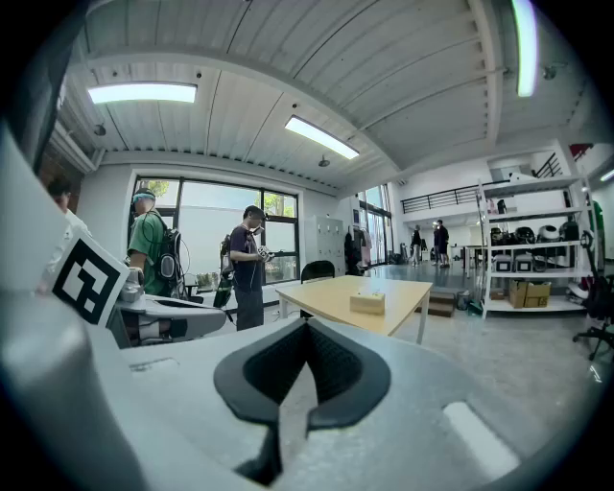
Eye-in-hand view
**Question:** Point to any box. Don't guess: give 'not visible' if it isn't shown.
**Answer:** column 366, row 304

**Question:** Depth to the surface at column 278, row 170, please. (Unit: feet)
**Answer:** 9

